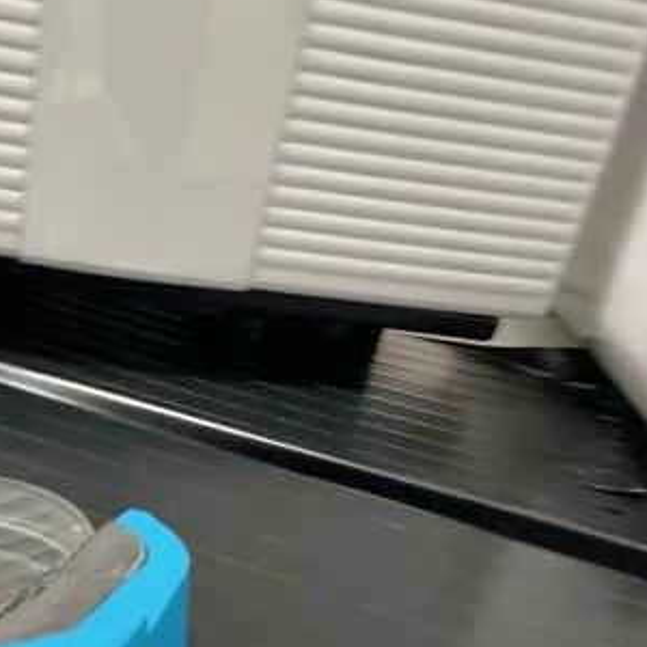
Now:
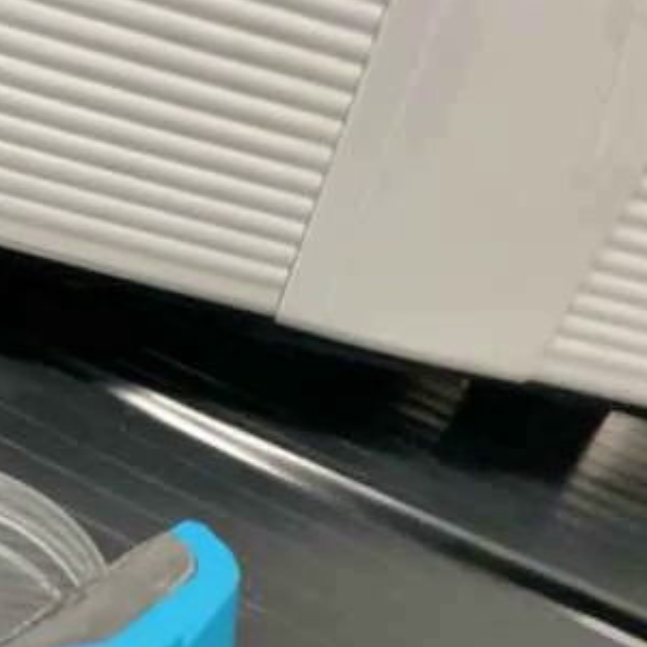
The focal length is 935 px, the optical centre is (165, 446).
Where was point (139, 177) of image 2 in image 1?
out of view
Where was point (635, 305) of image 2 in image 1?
[321, 210]
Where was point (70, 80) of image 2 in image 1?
out of view
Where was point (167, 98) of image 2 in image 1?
out of view
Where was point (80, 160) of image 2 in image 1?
out of view
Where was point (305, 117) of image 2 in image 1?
[1, 76]
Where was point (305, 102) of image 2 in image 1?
out of view
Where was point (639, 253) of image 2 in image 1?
[312, 164]
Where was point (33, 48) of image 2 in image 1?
out of view
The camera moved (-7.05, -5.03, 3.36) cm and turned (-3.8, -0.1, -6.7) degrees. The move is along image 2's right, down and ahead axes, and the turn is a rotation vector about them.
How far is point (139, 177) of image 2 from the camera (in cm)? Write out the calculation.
Match in image 1: out of view, so can't triangulate
Depth by eye ≈ 25.3 cm
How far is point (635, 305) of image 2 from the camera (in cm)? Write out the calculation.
Match in image 1: (321, 210)
Lens distortion: too large to triangulate
Depth by eye ≈ 26.4 cm
